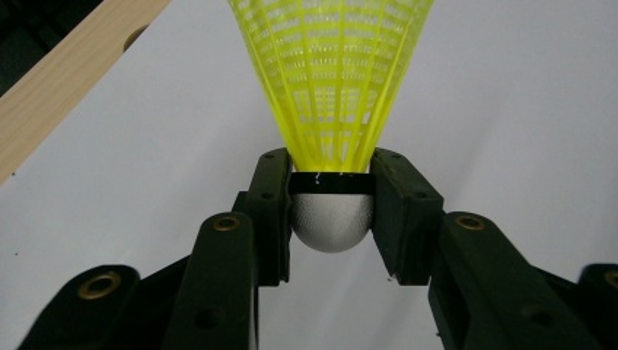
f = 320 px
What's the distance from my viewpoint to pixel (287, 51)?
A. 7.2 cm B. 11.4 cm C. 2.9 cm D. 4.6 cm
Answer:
A
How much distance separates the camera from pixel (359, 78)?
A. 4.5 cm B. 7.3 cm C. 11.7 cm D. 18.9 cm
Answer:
B
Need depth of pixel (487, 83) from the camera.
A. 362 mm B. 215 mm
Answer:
B
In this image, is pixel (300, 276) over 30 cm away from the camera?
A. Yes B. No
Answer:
B
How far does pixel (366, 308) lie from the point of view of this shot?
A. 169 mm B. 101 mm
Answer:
A
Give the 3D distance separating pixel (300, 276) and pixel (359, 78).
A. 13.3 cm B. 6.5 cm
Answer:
A
